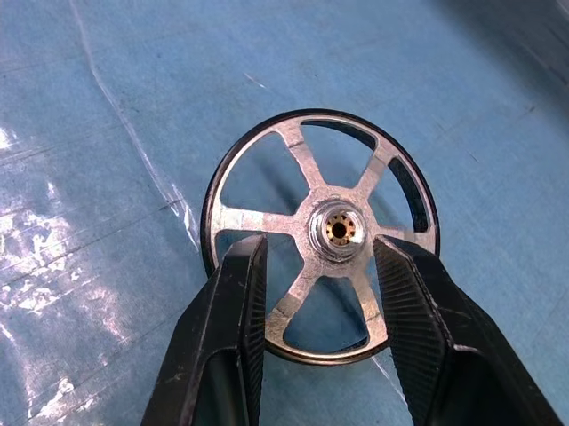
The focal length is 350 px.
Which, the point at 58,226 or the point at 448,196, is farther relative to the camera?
the point at 448,196

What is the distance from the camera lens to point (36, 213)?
0.114m

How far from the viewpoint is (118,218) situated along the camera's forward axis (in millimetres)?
123

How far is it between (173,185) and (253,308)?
0.079 metres

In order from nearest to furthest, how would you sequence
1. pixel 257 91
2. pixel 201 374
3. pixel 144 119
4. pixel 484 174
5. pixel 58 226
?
1. pixel 201 374
2. pixel 58 226
3. pixel 144 119
4. pixel 257 91
5. pixel 484 174

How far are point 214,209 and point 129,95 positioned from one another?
0.078 m

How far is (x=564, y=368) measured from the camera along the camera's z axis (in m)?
0.165

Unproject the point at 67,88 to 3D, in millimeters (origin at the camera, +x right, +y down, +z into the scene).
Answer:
(-84, -49, 137)

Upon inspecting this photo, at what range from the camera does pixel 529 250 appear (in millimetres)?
193

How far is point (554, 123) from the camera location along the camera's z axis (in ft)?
0.881

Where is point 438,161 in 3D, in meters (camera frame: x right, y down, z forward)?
(0.091, -0.029, 0.198)

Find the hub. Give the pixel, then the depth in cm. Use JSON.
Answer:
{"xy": [336, 226], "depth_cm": 10.5}

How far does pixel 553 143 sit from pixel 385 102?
0.495ft

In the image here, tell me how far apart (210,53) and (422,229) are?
0.425 ft

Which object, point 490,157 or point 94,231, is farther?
point 490,157

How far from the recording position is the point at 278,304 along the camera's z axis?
4.02 inches

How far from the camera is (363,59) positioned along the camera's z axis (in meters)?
0.216

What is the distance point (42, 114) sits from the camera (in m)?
0.129
